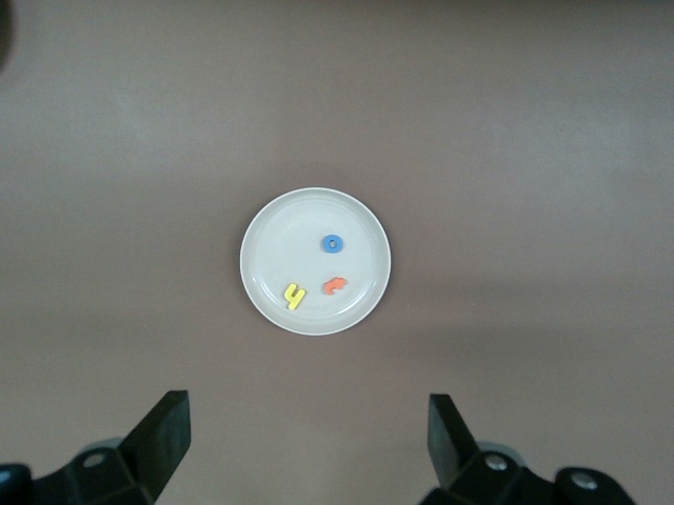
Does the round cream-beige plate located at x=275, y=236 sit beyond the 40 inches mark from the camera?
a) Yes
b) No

b)

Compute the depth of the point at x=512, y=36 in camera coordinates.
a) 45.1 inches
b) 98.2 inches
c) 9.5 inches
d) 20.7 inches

d)

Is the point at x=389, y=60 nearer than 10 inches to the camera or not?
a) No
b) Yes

a)

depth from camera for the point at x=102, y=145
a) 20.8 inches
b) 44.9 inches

a)

